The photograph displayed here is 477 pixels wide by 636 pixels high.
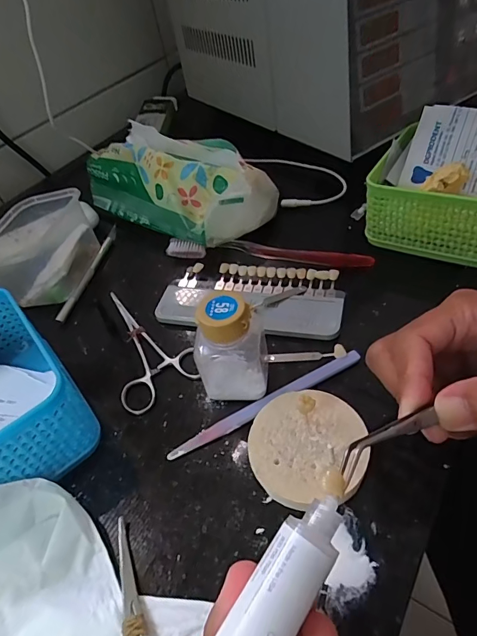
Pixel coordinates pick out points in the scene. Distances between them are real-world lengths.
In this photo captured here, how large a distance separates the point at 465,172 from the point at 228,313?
0.884 feet

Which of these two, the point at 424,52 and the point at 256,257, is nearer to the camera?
the point at 256,257

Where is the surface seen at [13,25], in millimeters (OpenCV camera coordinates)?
(-351, -457, 642)

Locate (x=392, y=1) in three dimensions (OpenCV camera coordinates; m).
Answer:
(0.149, -0.304, 0.396)

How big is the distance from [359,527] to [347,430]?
1.96 inches

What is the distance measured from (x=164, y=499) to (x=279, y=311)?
0.154m

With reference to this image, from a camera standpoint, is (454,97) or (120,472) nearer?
(120,472)

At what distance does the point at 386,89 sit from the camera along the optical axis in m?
0.438

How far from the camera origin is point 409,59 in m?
0.436

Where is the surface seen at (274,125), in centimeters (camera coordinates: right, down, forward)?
(4.6, -25.0, 53.4)

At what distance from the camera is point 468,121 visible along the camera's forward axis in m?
0.372

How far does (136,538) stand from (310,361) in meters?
0.153

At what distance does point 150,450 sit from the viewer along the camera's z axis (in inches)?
10.28

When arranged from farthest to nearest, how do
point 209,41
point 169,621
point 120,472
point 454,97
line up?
point 209,41 → point 454,97 → point 120,472 → point 169,621

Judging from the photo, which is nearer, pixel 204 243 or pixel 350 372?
pixel 350 372

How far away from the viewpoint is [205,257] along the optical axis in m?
0.388

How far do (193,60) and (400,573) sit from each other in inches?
26.19

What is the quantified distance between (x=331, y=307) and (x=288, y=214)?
179 mm

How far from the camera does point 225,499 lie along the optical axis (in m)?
0.233

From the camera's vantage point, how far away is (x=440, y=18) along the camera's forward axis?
0.437 m

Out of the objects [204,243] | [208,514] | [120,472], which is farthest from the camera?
[204,243]

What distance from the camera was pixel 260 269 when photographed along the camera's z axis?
348 millimetres

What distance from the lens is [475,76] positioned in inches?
19.91
